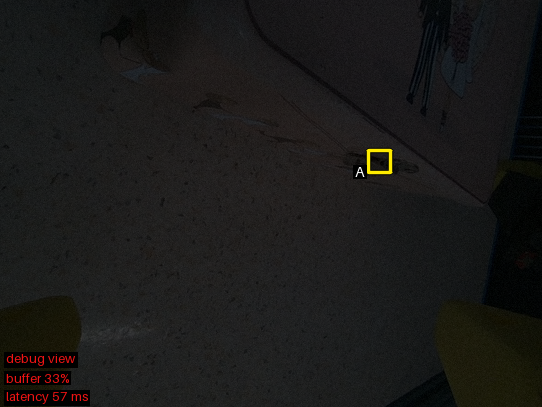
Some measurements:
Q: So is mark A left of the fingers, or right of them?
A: right
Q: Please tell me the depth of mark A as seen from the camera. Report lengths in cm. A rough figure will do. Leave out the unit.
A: 17
